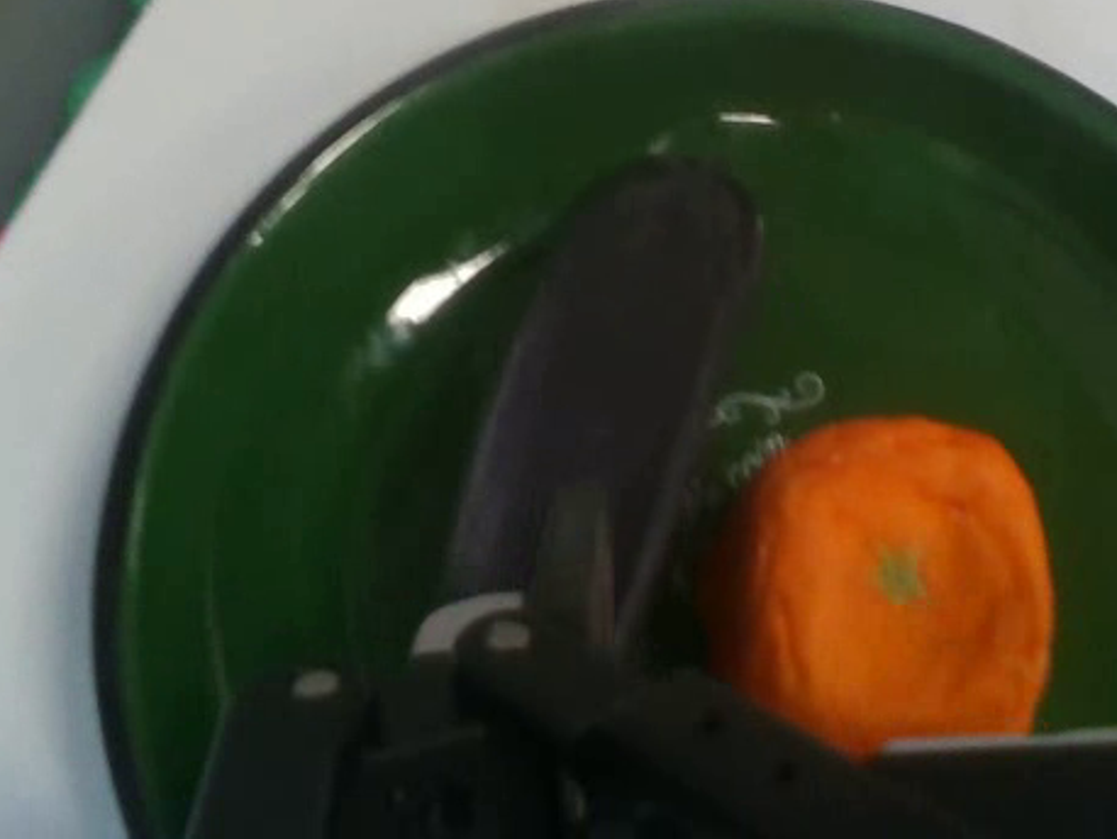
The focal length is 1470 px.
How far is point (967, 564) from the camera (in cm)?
23.3
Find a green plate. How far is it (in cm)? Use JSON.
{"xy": [998, 259], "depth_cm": 30.6}
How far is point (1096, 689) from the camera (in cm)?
27.1
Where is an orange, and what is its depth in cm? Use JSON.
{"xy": [874, 593], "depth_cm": 23.0}
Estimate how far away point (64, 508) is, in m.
0.277
